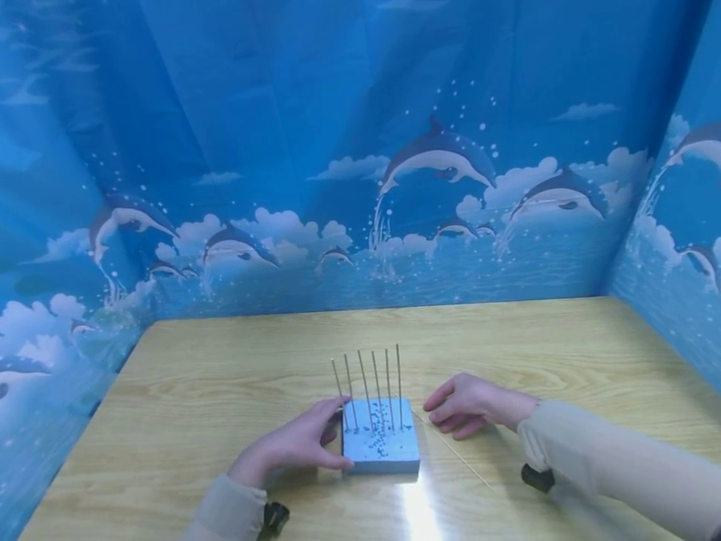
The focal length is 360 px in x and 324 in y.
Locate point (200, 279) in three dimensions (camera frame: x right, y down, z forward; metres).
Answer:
(-0.330, 0.020, 0.706)

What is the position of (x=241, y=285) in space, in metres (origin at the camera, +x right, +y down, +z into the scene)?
(-0.243, 0.034, 0.707)

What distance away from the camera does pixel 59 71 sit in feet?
1.54

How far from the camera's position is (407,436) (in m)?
0.50

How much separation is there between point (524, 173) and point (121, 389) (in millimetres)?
827

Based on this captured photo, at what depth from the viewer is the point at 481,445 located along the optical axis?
1.749 feet

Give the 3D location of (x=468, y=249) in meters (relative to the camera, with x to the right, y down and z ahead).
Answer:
(0.205, -0.046, 0.708)

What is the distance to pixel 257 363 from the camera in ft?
2.17

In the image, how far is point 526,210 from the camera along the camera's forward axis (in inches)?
26.16

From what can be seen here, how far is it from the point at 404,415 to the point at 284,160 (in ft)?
1.54

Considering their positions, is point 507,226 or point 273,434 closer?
point 273,434

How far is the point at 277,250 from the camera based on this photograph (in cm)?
65.8

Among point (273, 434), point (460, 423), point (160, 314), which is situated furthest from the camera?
point (160, 314)

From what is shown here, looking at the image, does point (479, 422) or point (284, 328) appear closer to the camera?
point (479, 422)

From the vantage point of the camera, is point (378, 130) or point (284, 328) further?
point (284, 328)

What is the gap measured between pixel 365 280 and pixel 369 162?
0.26 m

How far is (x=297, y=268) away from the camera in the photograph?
69.4cm

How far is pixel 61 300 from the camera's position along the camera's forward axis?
1.771 ft

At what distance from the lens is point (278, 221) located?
62.4 centimetres

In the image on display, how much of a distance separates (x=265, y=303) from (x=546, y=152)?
0.59 meters

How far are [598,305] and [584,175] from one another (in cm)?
31.7

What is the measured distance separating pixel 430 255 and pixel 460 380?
26.8cm

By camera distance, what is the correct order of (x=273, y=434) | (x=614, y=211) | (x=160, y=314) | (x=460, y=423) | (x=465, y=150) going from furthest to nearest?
1. (x=160, y=314)
2. (x=614, y=211)
3. (x=465, y=150)
4. (x=460, y=423)
5. (x=273, y=434)
